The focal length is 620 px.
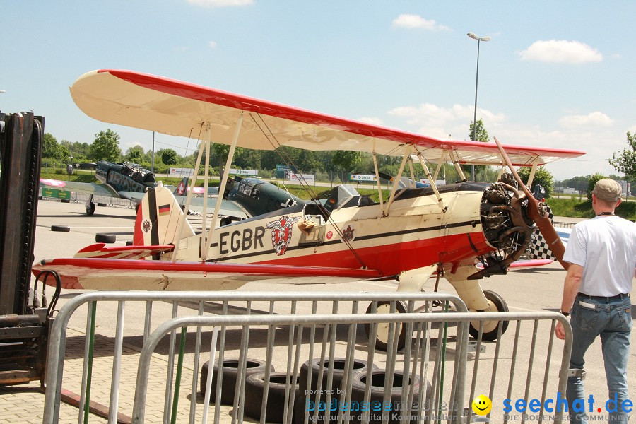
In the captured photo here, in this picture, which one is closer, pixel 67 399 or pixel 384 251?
pixel 67 399

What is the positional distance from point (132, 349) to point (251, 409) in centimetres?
233

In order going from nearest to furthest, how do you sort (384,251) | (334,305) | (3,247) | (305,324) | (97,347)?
(305,324), (334,305), (3,247), (97,347), (384,251)

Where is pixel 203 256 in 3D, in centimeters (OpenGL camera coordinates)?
(-147, -57, -801)

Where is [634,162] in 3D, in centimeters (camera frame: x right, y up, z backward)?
(2474, 384, -4869)

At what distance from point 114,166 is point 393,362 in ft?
101

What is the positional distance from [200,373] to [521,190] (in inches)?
170

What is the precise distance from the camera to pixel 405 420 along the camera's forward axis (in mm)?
3424

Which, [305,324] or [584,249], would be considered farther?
[584,249]

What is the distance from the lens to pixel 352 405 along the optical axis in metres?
3.77

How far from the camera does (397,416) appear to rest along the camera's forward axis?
3.56 metres

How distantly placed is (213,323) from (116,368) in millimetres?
567

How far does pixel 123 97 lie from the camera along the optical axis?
22.9 ft

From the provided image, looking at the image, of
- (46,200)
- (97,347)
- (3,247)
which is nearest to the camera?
(3,247)

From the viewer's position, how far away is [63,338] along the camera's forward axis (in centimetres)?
279

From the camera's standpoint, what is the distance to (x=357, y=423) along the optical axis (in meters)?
4.06

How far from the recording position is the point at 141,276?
751 cm

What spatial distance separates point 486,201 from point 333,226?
2163 millimetres

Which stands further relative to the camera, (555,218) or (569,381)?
(555,218)

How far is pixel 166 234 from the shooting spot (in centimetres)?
1046

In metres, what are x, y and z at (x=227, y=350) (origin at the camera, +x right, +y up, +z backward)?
(-0.99, -1.53, -6.84)

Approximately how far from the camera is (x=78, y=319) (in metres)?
7.79

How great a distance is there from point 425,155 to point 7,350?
23.9 feet
